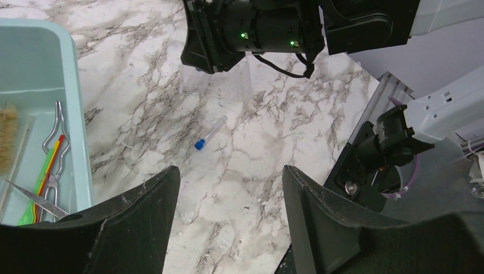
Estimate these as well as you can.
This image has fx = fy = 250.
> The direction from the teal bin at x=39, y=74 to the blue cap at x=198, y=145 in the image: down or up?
down
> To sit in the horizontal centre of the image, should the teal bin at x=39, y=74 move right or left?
right
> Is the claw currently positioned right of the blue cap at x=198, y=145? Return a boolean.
true
